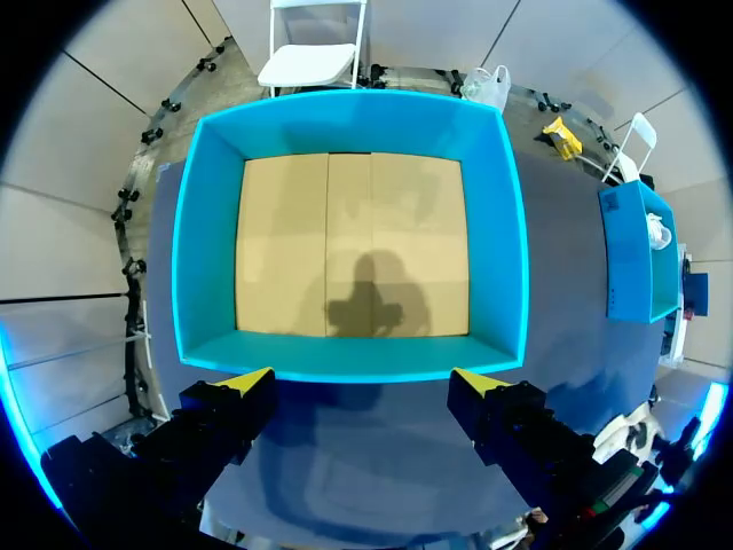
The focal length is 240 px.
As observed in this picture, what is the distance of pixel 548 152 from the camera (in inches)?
44.46

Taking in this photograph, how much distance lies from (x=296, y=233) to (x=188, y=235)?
0.513ft

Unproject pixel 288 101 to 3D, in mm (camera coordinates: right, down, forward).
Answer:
(-86, -202, 209)

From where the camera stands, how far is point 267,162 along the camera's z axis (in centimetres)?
33.6

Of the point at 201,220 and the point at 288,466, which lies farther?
the point at 288,466

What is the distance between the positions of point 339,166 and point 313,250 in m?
0.134

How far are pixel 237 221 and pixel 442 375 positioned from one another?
1.154 ft

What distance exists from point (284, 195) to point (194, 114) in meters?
1.749

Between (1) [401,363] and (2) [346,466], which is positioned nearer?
(1) [401,363]

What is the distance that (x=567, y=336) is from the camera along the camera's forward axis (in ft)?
1.133

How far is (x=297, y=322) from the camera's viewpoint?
338 millimetres

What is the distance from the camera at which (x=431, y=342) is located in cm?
31.2

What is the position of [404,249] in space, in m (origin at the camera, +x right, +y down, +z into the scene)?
(0.058, -0.044, 0.340)

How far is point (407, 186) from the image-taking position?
0.339 m

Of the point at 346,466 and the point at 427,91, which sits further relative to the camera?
the point at 427,91

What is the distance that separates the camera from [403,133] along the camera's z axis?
0.921ft

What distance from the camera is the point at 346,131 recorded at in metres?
0.280

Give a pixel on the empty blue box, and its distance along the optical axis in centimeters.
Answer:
(356,356), 25.8 centimeters
